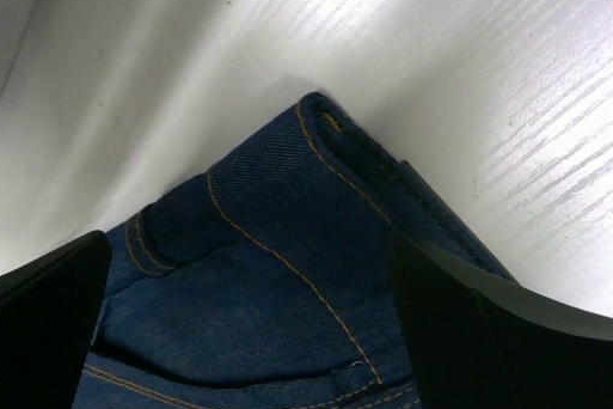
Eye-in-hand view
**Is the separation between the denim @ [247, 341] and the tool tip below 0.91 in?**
No

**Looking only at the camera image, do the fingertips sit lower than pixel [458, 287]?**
No

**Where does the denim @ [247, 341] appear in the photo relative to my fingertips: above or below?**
Below

